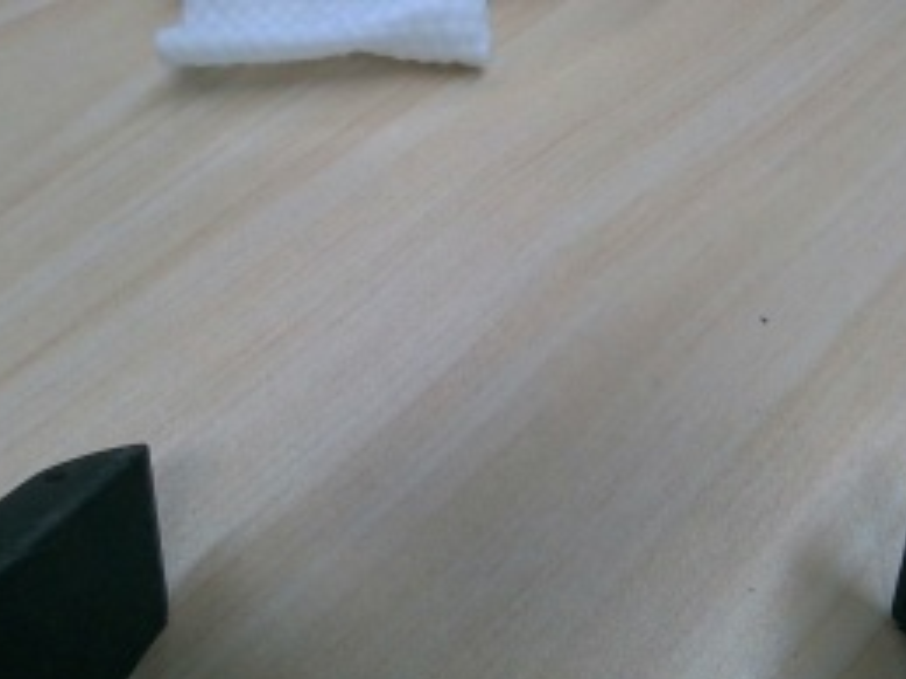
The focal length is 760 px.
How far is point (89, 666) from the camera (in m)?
0.071
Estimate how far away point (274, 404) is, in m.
0.111
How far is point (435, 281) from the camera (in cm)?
12.1
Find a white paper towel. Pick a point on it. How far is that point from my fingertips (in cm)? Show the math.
Where the fingertips would meet: pixel (530, 463), depth ≈ 11.2 cm
White paper towel: pixel (428, 33), depth ≈ 13.4 cm
Ahead = object depth − fingertip depth = 13.4 − 11.2 = 2.2 cm
Right of the fingertips ≈ -1.6 cm
Down from the fingertips ≈ -7.5 cm
Total distance = √(ahead² + right² + down²) = √(2.2² + (-1.6)² + (-7.5)²) = 8.0 cm
